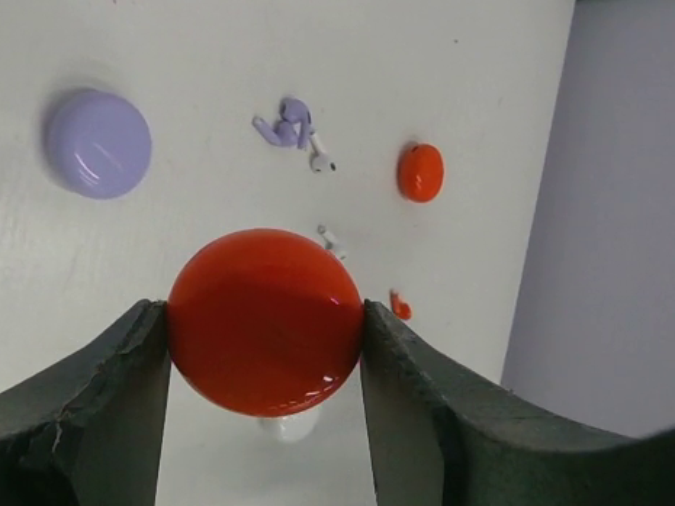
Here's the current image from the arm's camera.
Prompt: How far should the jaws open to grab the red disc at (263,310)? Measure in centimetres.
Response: 4.5 centimetres wide.

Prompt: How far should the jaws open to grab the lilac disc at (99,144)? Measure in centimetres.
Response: 4.7 centimetres wide.

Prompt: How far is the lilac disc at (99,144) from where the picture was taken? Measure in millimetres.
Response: Roughly 255 millimetres from the viewpoint.

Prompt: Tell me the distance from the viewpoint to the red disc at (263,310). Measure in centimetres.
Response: The depth is 12.9 centimetres.

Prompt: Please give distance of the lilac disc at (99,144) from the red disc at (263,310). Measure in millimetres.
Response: Estimated: 158 millimetres.

